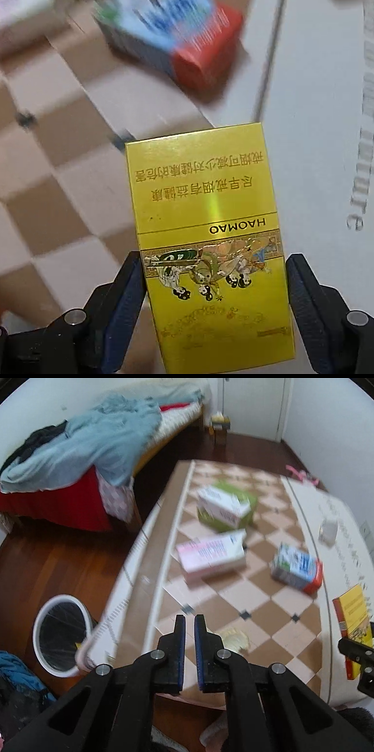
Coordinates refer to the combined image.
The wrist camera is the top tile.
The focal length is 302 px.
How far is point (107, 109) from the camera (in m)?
0.19
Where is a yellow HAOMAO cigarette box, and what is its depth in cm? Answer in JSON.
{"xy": [208, 222], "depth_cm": 11.2}
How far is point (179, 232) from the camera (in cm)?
11.1
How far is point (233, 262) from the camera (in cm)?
11.0
